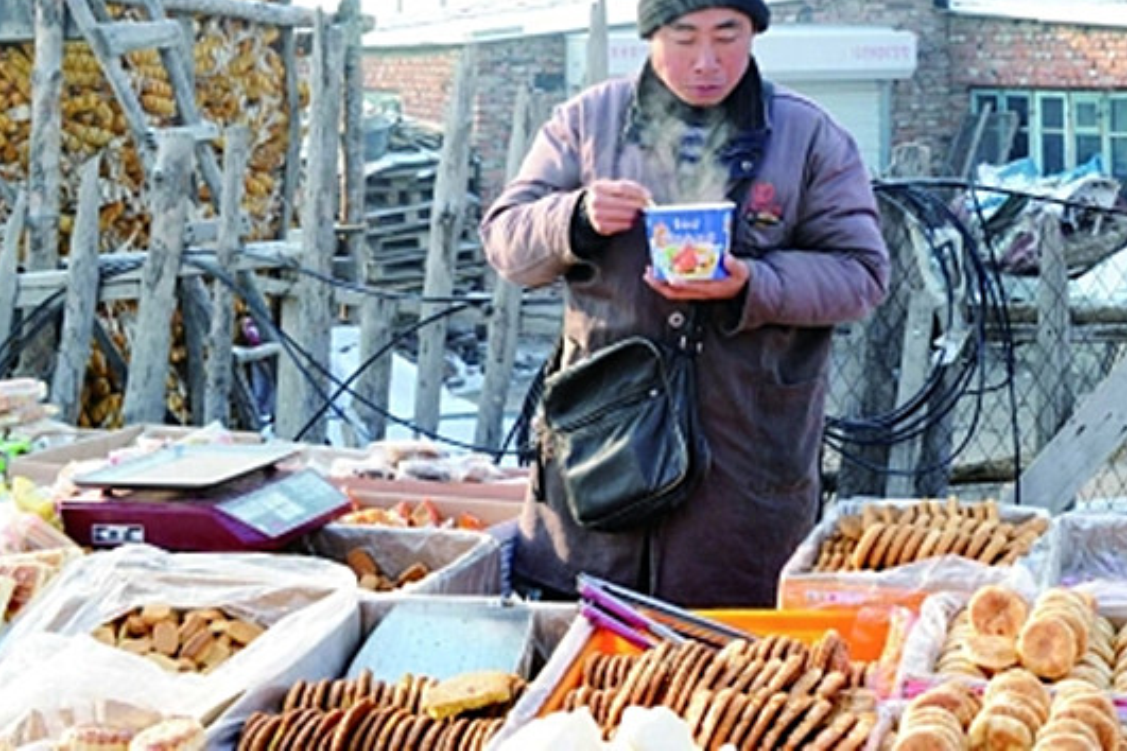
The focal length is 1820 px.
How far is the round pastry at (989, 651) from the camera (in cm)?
254.1
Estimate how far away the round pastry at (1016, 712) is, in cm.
227.3
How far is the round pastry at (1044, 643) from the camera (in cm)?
249.8
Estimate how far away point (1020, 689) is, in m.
2.357
